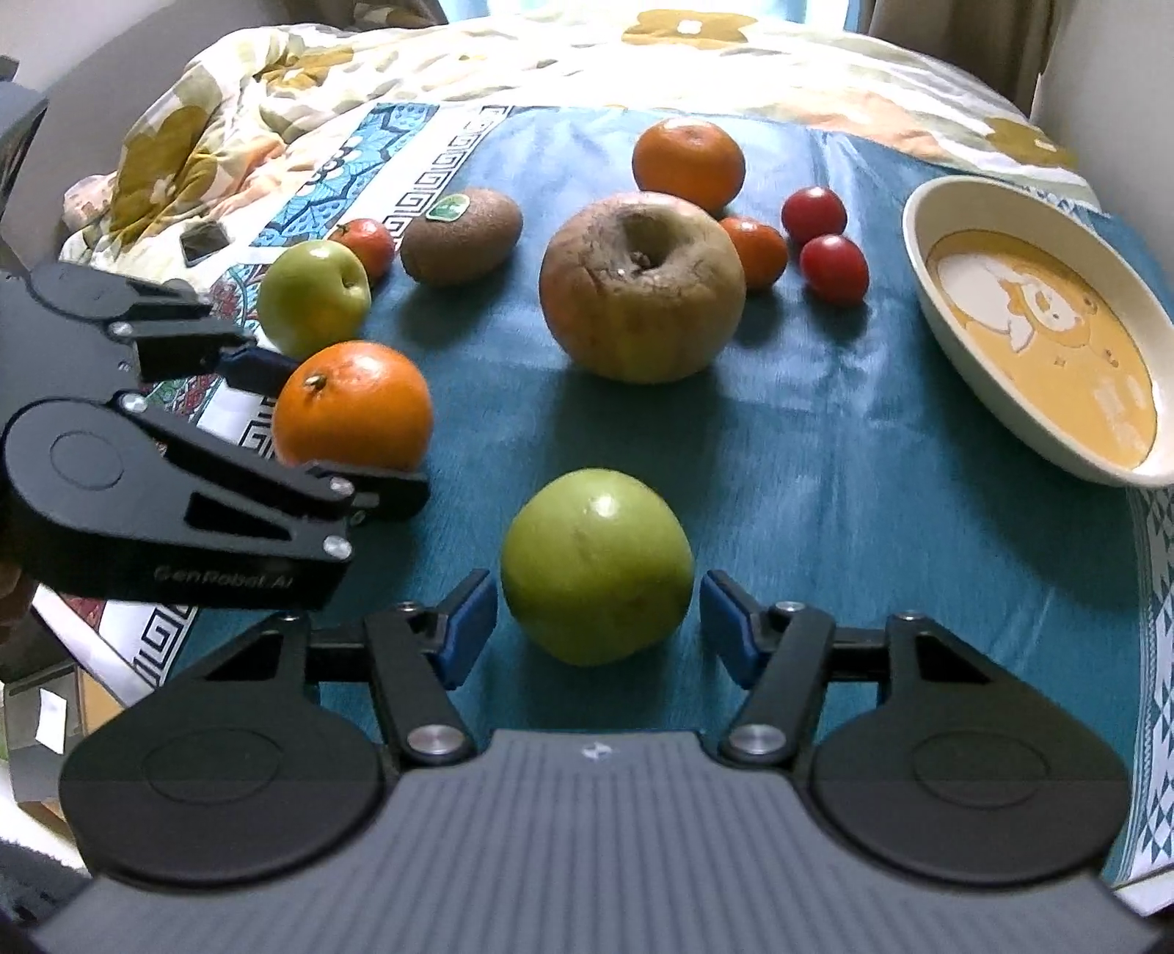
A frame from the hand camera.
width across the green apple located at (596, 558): 4.7 cm
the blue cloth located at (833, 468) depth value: 18.6 cm
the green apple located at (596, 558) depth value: 12.7 cm
